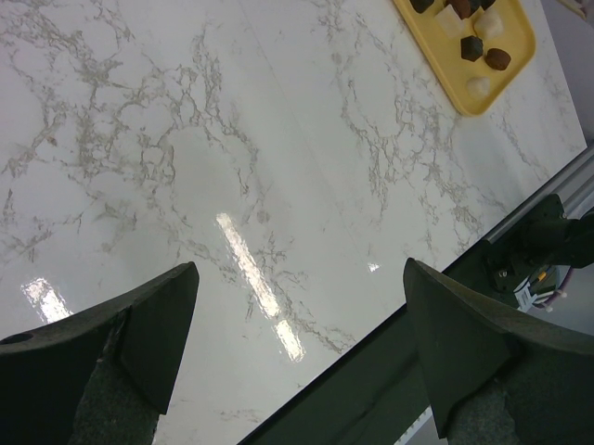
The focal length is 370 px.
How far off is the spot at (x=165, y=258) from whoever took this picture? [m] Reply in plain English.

The camera is separated from the spot at (x=165, y=258) by 0.305 m.

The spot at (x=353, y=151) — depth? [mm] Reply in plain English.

The estimated depth of the spot at (x=353, y=151) from the camera is 398 mm.

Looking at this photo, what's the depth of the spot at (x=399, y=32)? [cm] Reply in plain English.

The depth of the spot at (x=399, y=32) is 43.8 cm.

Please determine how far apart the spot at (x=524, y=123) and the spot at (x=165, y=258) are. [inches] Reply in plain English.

The 3D distance between the spot at (x=524, y=123) and the spot at (x=165, y=258) comes to 21.4 in.

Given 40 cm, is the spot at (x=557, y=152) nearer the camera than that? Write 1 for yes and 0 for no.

0

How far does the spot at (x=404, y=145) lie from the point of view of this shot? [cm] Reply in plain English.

The z-distance from the camera to the spot at (x=404, y=145) is 43.2 cm.

